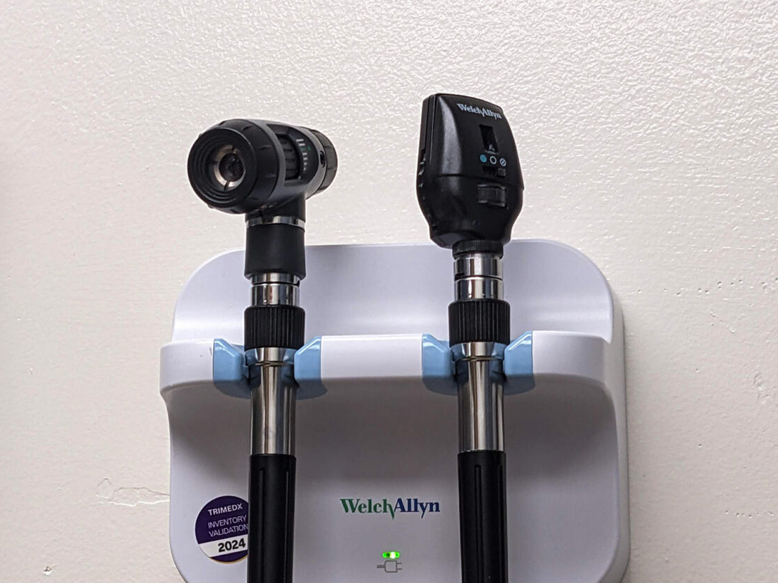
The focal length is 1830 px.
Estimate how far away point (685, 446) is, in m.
0.731
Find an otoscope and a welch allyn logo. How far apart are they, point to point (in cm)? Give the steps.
Otoscope: pixel (271, 320), depth ~ 70.6 cm
Welch allyn logo: pixel (389, 506), depth ~ 73.2 cm
Difference across the image ~ 8.8 cm
Depth difference = 73.2 - 70.6 = 2.6 cm
Straight-line distance = sqrt(difference across the image**2 + depth difference**2) = sqrt(8.8**2 + 2.6**2) = 9.2 cm
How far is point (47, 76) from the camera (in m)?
0.832
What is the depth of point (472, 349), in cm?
68.6
